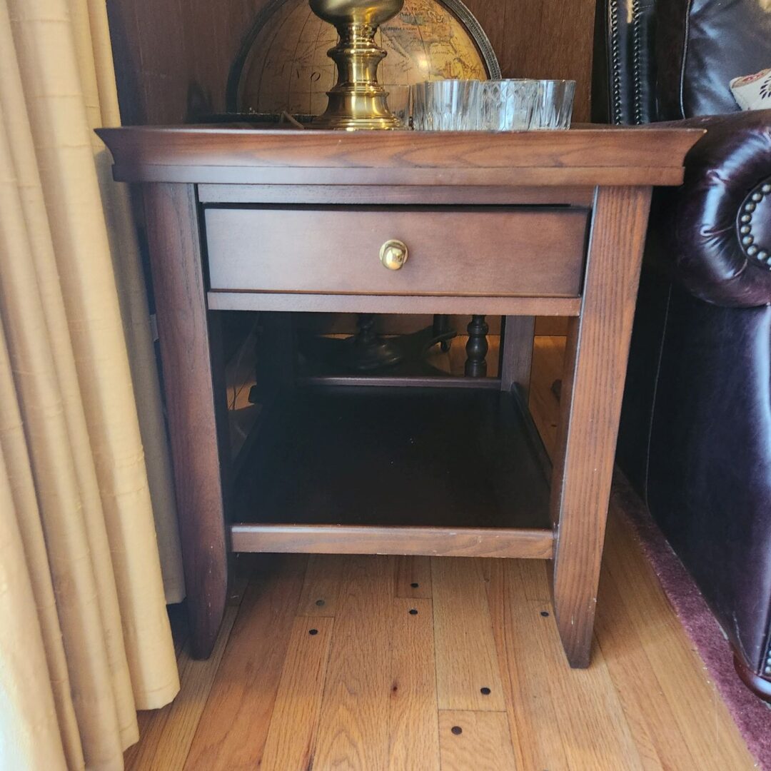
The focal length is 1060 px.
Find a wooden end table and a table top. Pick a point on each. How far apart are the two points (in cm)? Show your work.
Wooden end table: pixel (450, 266), depth ≈ 105.6 cm
Table top: pixel (397, 157), depth ≈ 100.4 cm
Difference in the image plane ≈ 11.1 cm
Depth difference = 105.6 - 100.4 = 5.2 cm
Distance = √(difference in the image plane² + depth difference²) = √(11.1² + 5.2²) = 12.3 cm
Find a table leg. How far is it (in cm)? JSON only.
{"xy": [594, 407], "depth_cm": 109.8}
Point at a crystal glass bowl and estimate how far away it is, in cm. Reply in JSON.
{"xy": [492, 105], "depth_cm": 112.4}
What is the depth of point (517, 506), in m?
1.24
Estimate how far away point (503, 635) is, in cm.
127.6
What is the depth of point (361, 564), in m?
1.41
